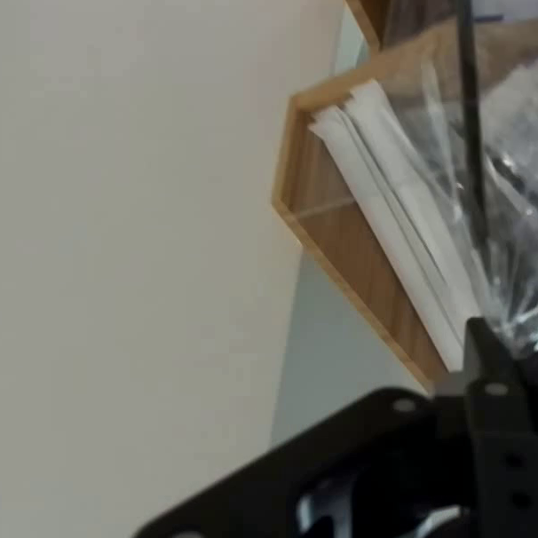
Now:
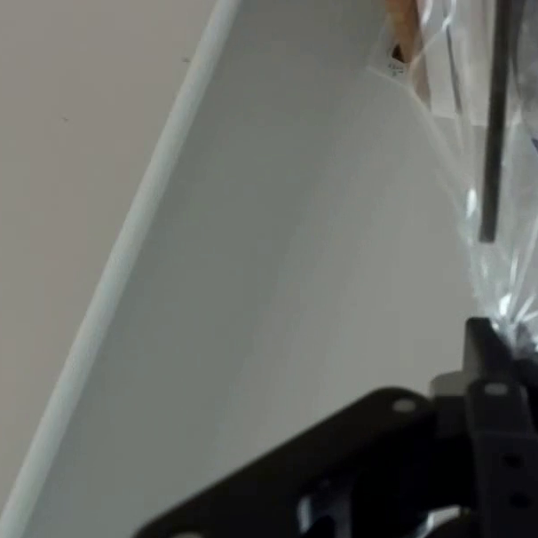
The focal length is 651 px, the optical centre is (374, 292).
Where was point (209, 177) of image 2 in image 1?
hidden
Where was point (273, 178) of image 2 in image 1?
hidden
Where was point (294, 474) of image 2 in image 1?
on the gripper
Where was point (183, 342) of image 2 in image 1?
out of view
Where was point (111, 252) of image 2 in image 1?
out of view
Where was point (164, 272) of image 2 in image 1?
out of view
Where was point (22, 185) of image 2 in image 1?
out of view
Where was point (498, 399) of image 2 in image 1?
on the gripper
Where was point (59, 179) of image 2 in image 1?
out of view
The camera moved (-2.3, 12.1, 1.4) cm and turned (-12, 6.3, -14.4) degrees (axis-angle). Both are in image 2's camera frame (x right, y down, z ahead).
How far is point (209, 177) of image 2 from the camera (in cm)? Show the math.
In image 1: hidden, so can't triangulate
Estimated depth: about 78.2 cm
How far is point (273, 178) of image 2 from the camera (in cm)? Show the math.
In image 1: hidden, so can't triangulate
Estimated depth: about 79.9 cm
